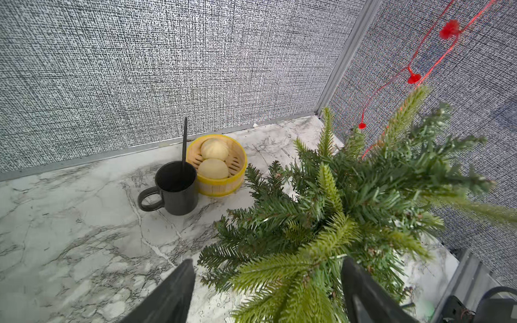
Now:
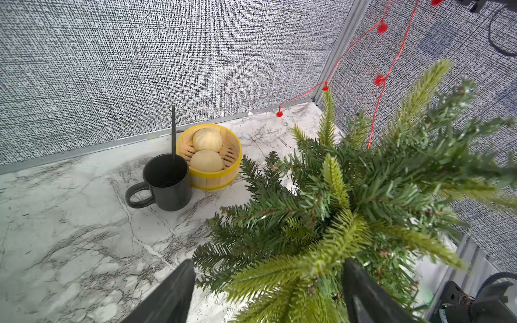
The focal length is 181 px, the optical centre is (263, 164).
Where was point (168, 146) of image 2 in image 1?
[178, 154]
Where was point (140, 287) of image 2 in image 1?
[147, 286]
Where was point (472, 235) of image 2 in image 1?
[474, 251]
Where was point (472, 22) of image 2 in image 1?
[465, 45]
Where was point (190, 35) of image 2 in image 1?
[203, 54]
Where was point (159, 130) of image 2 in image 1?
[169, 139]
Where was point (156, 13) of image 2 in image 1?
[174, 35]
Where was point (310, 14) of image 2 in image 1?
[313, 36]
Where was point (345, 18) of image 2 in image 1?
[346, 38]
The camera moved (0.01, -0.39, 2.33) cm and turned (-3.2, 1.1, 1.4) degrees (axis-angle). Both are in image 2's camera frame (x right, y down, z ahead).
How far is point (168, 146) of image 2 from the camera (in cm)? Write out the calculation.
Same point in image 1: (178, 154)
Lens distortion: small
With the camera's turn undone = (178, 154) rotated by (3.2, -1.1, -1.4) degrees = (173, 146)
Shift in x = 173 - 168 = 5 px, too small to triangulate
Estimated depth: about 49.5 cm
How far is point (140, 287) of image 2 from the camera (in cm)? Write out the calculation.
Same point in image 1: (147, 286)
Lens distortion: small, but non-square pixels can throw off triangulation
Estimated depth: about 31.6 cm
